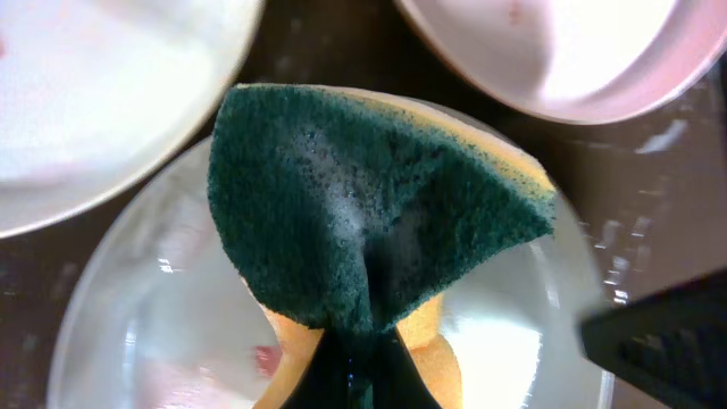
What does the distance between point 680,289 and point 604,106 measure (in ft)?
0.262

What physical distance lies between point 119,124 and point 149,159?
15 millimetres

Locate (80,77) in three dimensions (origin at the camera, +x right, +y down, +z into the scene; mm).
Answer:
(-90, -40, 115)

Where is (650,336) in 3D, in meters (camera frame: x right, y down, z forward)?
(0.097, 0.045, 0.124)

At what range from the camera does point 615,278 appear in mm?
172

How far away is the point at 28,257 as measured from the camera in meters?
0.117

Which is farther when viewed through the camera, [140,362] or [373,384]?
[140,362]

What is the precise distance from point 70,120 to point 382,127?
0.104 m

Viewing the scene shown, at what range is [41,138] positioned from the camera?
11.5cm

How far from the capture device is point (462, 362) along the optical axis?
150 millimetres

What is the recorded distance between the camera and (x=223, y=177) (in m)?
0.084

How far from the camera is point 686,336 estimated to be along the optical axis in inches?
4.86

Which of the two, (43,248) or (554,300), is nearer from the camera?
(43,248)

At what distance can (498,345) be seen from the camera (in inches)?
6.10

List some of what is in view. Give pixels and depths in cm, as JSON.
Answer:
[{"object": "green plate", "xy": [149, 297], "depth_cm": 12.5}, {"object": "pink plate", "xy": [568, 57], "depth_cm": 16.3}, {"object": "small red stain", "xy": [269, 358], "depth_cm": 13.4}, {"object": "white plate", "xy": [92, 103], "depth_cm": 11.7}]

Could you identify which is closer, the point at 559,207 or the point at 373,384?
the point at 373,384

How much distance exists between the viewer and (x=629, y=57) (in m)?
0.171

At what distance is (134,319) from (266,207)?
0.258 ft
